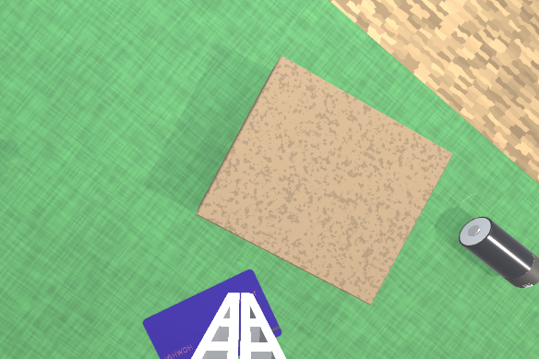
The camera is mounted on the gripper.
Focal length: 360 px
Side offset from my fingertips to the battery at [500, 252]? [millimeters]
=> 174 mm right
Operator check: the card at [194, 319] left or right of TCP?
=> left
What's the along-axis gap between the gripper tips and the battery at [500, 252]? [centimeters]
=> 10.9 cm
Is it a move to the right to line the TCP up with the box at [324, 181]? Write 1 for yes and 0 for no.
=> 1
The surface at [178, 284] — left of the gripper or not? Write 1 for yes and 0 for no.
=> 1
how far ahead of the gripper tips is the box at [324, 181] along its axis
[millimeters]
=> 105 mm
